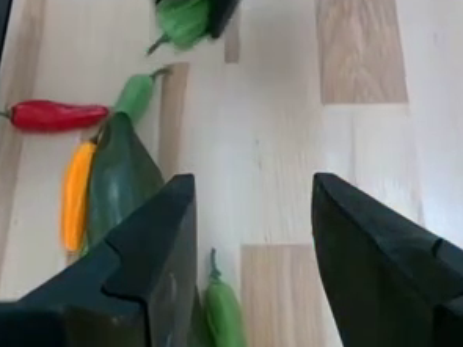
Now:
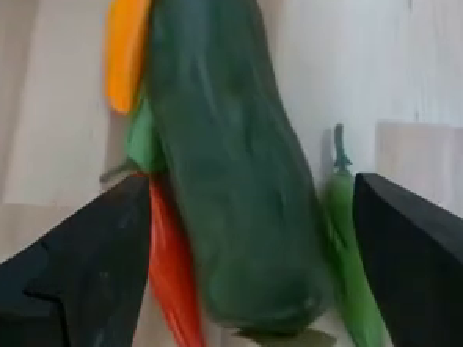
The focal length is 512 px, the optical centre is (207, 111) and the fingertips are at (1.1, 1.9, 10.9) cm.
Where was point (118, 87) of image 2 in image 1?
[70, 234]
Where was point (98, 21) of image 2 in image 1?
[57, 186]
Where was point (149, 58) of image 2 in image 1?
[88, 216]
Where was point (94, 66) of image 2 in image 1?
[55, 219]
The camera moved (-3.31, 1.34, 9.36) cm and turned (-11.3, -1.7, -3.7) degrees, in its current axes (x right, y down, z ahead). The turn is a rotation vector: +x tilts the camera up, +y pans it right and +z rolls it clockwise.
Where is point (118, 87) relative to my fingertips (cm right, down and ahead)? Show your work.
Match in image 1: (70, 234)
Lens distortion: small
Without the rotation = (70, 234) rotated by (11.3, 1.7, 3.7) degrees = (85, 122)
Parallax in y = 122 − 87 = 35 px
Pixels from centre = 122 − 111 = 11 px
Depth = (focal length × move down − pixels from centre × move ahead) ÷ parallax = (512 × 1.34 − 11 × 9.36) ÷ 35 = (686.08 − 102.96) ÷ 35 = 583.12 ÷ 35 = 16.7 cm
Right of the camera = (x − centre x) × depth ÷ focal length = (118 − 207) × 16.7 ÷ 512 = -2.9 cm
Down from the camera = (y − centre y) × depth ÷ focal length = (87 − 111) × 16.7 ÷ 512 = -0.8 cm
From the fingertips = (right, down, depth) − fingertips = (-2.9, -0.8, 16.7) − (1.1, 1.9, 10.9) = (-4.0, -2.7, 5.8) cm
Between the fingers? no
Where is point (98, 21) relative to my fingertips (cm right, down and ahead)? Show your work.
Match in image 1: (57, 186)
Lens distortion: small
Without the rotation = (57, 186) rotated by (11.3, 1.7, 3.7) degrees = (73, 75)
Parallax in y = 75 − 21 = 54 px
Pixels from centre = 75 − 111 = -36 px
Depth = (focal length × move down − pixels from centre × move ahead) ÷ parallax = (512 × 1.34 − (-36) × 9.36) ÷ 54 = (686.08 − (-336.96)) ÷ 54 = 1023.04 ÷ 54 = 18.9 cm
Right of the camera = (x − centre x) × depth ÷ focal length = (98 − 207) × 18.9 ÷ 512 = -4.0 cm
Down from the camera = (y − centre y) × depth ÷ focal length = (21 − 111) × 18.9 ÷ 512 = -3.3 cm
From the fingertips = (right, down, depth) − fingertips = (-4.0, -3.3, 18.9) − (1.1, 1.9, 10.9) = (-5.1, -5.2, 8.0) cm
Between the fingers? no
